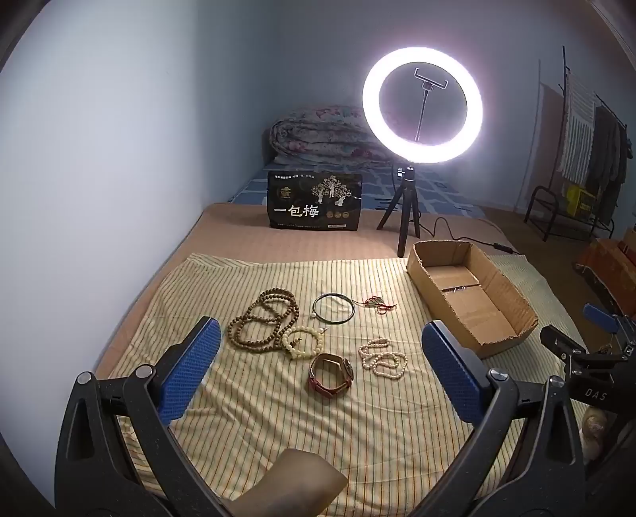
Q1. If I'm looking through this camera, how far away is pixel (275, 444)? In cm, please. Answer in a sentence.
A1. I'd estimate 21.4 centimetres.

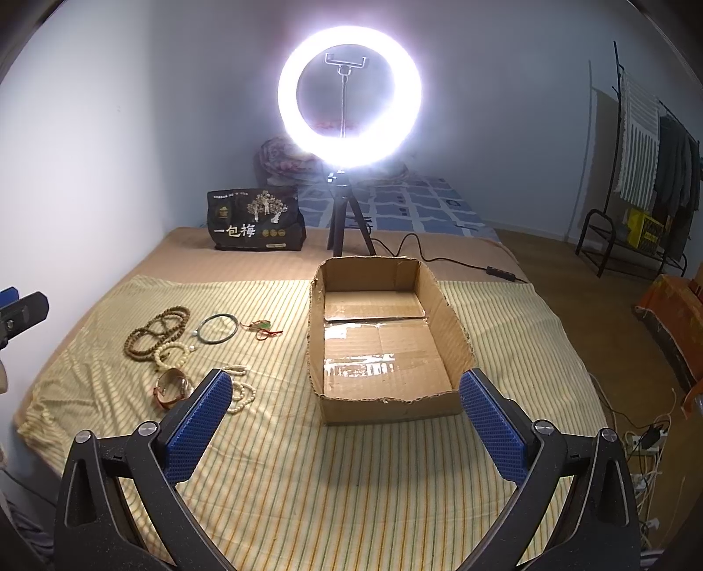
Q2. If I'm looking through this camera, how far away is pixel (389, 374)? In cm, please. Answer in a sentence.
A2. I'd estimate 31.4 centimetres.

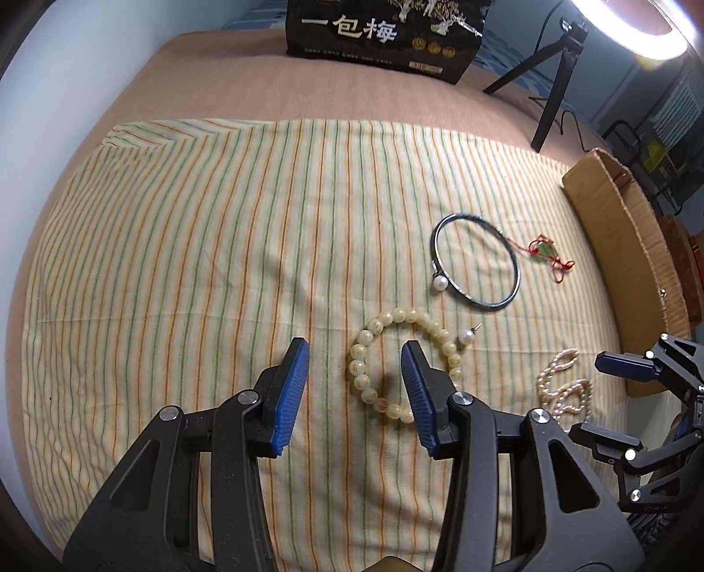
Q3. If I'm looking through this camera, how far away is pixel (557, 226)? In cm, please. Answer in a sentence.
A3. I'd estimate 19.6 centimetres.

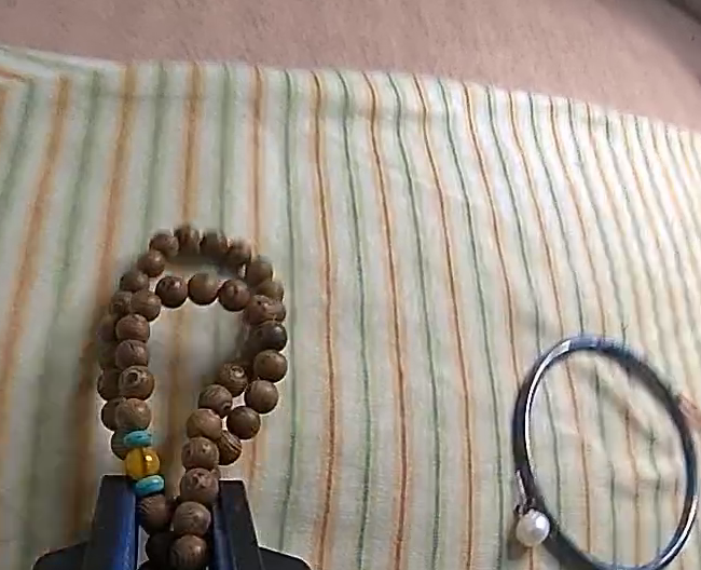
Q4. If I'm looking through this camera, how far away is pixel (361, 27)? In cm, please. Answer in a sentence.
A4. I'd estimate 23.1 centimetres.

